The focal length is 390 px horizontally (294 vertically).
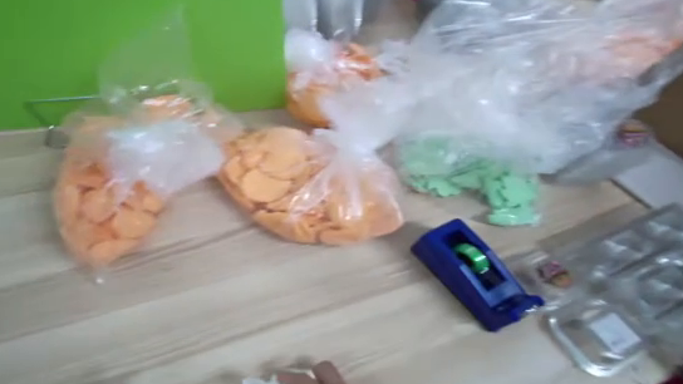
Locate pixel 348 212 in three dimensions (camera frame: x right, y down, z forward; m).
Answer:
(0.008, 0.031, 0.469)

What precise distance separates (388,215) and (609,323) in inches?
11.10

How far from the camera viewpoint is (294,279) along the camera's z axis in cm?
49.4

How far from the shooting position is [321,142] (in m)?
0.506

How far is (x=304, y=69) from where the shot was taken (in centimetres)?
58.6

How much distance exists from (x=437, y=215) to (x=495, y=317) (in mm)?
178

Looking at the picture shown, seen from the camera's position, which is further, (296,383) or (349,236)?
(349,236)

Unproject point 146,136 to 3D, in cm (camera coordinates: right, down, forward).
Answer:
(-22.1, -8.4, 44.1)

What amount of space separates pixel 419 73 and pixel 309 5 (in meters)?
0.275

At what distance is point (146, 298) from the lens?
1.528ft

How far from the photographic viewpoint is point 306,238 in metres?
0.492

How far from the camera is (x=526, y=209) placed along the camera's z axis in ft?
1.835

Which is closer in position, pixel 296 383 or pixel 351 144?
pixel 296 383

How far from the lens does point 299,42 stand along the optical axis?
0.595m

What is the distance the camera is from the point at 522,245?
546mm

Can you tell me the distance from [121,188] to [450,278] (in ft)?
1.298

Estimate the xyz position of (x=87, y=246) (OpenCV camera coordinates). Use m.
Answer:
(-0.292, 0.081, 0.461)

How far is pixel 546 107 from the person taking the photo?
464 millimetres

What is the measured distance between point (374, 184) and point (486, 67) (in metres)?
0.217

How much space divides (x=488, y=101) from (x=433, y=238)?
0.215 m
